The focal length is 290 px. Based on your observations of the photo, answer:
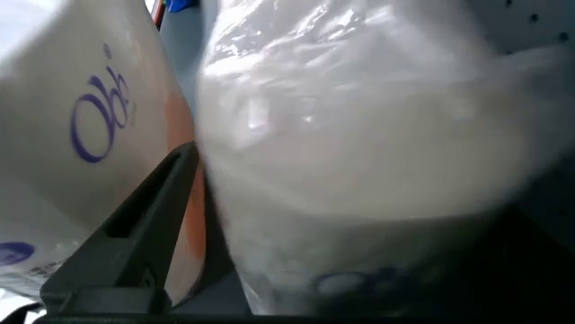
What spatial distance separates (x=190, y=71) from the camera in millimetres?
341

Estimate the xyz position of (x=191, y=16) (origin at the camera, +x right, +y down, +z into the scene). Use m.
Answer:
(-0.136, -0.208, 0.415)

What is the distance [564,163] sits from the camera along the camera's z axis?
154mm

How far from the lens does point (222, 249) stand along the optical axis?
0.20 metres

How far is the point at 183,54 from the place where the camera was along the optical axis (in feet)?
1.19

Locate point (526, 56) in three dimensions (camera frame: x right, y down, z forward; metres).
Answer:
(0.134, -0.059, 0.163)

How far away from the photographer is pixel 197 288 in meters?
0.19

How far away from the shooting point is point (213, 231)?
0.688 feet

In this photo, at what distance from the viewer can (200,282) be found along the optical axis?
190 mm

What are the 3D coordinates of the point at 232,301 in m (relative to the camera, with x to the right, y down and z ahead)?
(-0.034, 0.087, 0.181)

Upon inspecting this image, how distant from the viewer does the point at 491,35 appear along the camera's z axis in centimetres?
20.0

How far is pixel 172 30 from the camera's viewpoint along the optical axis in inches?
15.90

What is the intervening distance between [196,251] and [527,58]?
22.0 cm
